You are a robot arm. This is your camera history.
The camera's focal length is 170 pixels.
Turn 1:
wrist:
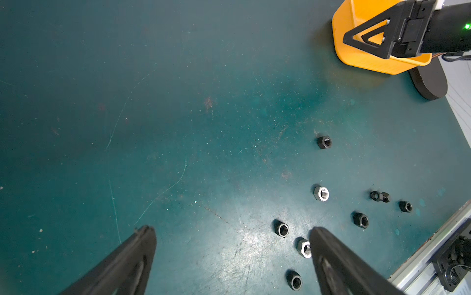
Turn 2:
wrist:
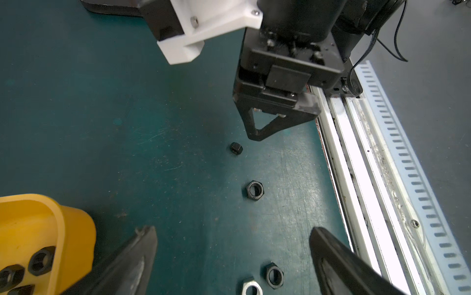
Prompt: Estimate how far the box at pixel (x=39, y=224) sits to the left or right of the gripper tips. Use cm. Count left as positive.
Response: 24.7

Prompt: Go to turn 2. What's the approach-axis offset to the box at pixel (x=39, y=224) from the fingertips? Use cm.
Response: 8.1

